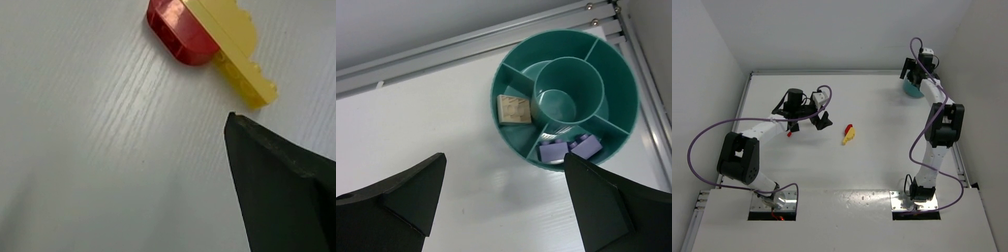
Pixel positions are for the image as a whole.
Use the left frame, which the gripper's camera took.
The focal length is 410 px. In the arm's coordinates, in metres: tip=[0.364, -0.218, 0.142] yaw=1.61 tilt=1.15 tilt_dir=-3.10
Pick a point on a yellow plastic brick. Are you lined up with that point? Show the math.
Yellow plastic brick: pixel (234, 45)
Where the gripper would land if lowered vertically: (118, 157)
Offset right in the picture ≈ 0.077 m
Offset up in the picture ≈ 0.069 m
Picture right, in the arm's axes = (cos(yaw), sin(yaw)) = (cos(1.61), sin(1.61)) = (-0.039, 0.999)
Picture up, in the arm's axes = (-sin(yaw), cos(yaw)) = (-0.999, -0.039)
Move = offset right × picture right + offset up × picture up = 0.077 × (-0.039, 0.999) + 0.069 × (-0.999, -0.039) = (-0.072, 0.074) m
Goal = tip + move = (0.364, -0.218) + (-0.072, 0.074) = (0.292, -0.144) m
Length of the move = √((-0.072)² + 0.074²) = 0.103 m
Lined up (within 0.02 m)? 0.103 ≥ 0.02, so no
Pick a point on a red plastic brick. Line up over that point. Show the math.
Red plastic brick: pixel (176, 24)
Where the gripper would land if lowered vertically: (118, 157)
Offset right in the picture ≈ 0.040 m
Offset up in the picture ≈ 0.082 m
Picture right, in the arm's axes = (cos(yaw), sin(yaw)) = (cos(1.61), sin(1.61)) = (-0.039, 0.999)
Picture up, in the arm's axes = (-sin(yaw), cos(yaw)) = (-0.999, -0.039)
Move = offset right × picture right + offset up × picture up = 0.040 × (-0.039, 0.999) + 0.082 × (-0.999, -0.039) = (-0.083, 0.037) m
Goal = tip + move = (0.364, -0.218) + (-0.083, 0.037) = (0.281, -0.181) m
Length of the move = √((-0.083)² + 0.037²) = 0.091 m
Already lined up (within 0.02 m)? 0.091 ≥ 0.02, so no
